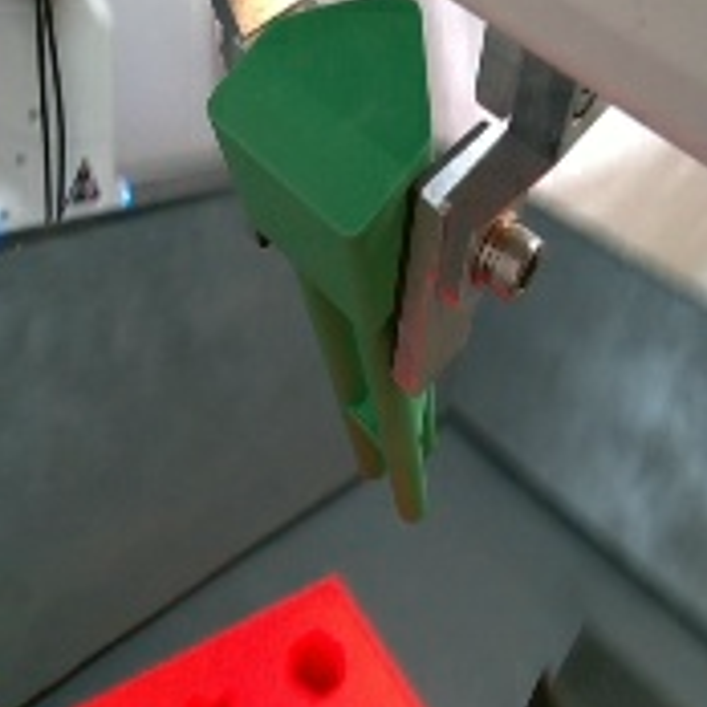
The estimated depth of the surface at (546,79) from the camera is 10cm.
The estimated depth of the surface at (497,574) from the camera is 54cm.
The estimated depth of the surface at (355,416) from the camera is 20cm.
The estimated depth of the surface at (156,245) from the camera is 47cm.
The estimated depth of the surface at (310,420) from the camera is 54cm.
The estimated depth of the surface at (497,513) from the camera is 59cm.
